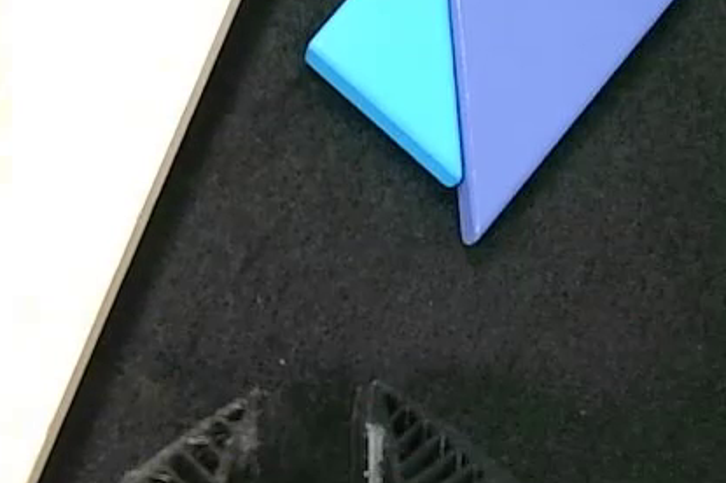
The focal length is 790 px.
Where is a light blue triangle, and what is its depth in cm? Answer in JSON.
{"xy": [392, 51], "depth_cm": 13.8}
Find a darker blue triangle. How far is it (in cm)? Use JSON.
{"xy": [558, 35], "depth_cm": 14.2}
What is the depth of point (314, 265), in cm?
14.4
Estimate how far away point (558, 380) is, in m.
0.150
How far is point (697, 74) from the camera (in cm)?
15.4
